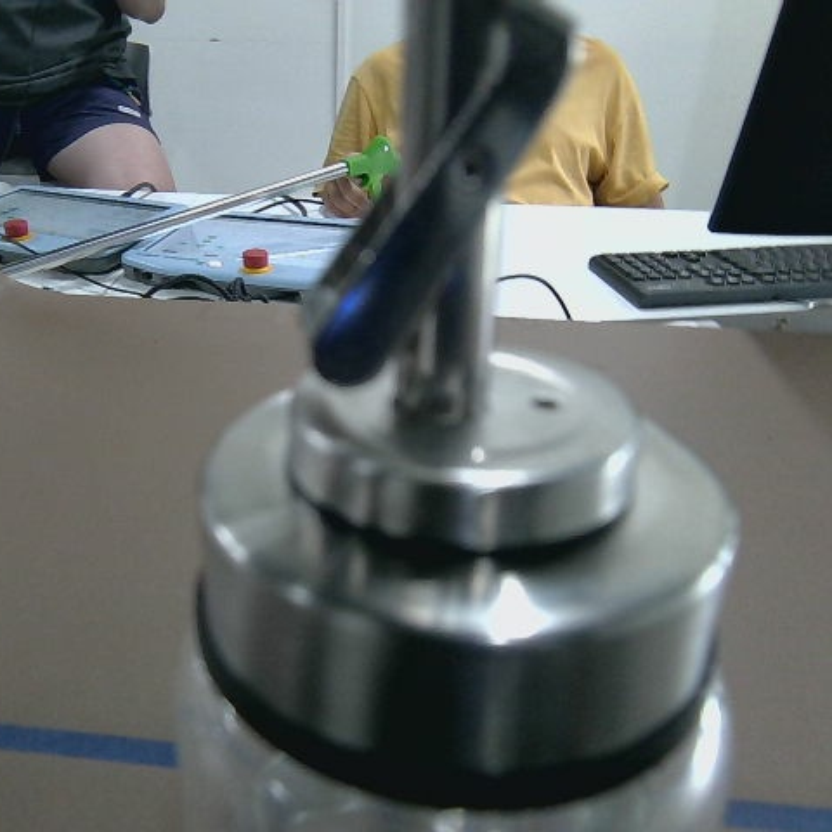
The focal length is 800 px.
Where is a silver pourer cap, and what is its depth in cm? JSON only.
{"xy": [463, 616], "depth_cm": 14.0}
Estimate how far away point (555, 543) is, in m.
0.151
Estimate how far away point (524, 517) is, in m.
0.147
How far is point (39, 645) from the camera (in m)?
0.317
